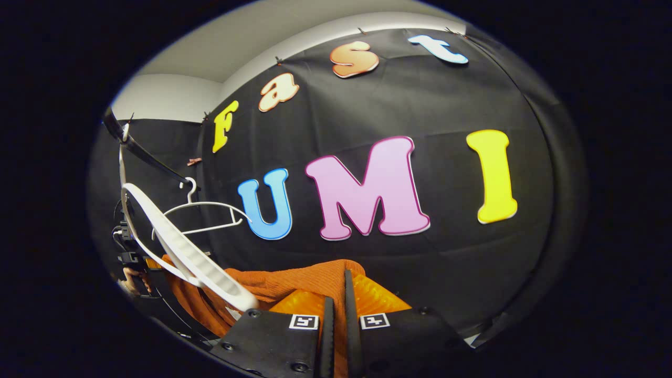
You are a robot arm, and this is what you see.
Question: Which is nearest the camera out of the spot at [201, 222] and the spot at [276, 132]?
Answer: the spot at [276, 132]

Question: Looking at this photo, is the spot at [324, 228] or the spot at [431, 180] farther from where the picture was taken?
Answer: the spot at [324, 228]

Question: Is the spot at [296, 156] or is the spot at [219, 217] the farther one from the camera?
Answer: the spot at [219, 217]

Question: Taking 100cm as the threshold, is the spot at [349, 165] beyond it from the camera? Answer yes or no.
Answer: no

